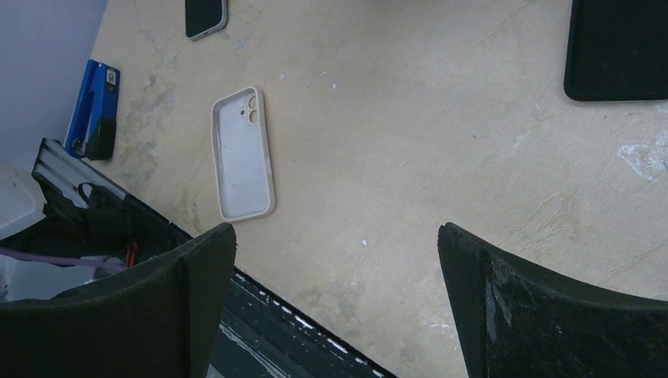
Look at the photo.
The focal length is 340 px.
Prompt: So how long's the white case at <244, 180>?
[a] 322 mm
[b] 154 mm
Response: b

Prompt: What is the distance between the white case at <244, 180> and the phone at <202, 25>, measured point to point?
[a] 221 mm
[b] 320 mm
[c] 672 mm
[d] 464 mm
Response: a

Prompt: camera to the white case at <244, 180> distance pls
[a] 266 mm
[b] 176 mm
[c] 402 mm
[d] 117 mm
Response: c

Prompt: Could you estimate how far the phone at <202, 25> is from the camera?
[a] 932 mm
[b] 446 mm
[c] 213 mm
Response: b

